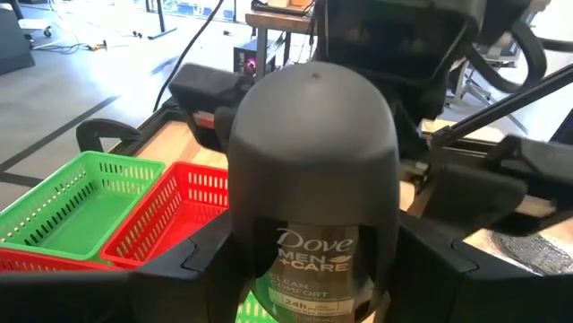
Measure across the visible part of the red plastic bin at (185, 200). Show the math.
Actual span ≈ 15.5 cm
Edges: (120, 265), (217, 168)
Apparent span = √((217 - 120)² + (265 - 168)²) = 137 px
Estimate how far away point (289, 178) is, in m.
0.062
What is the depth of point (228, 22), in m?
4.354
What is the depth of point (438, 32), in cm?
10.0
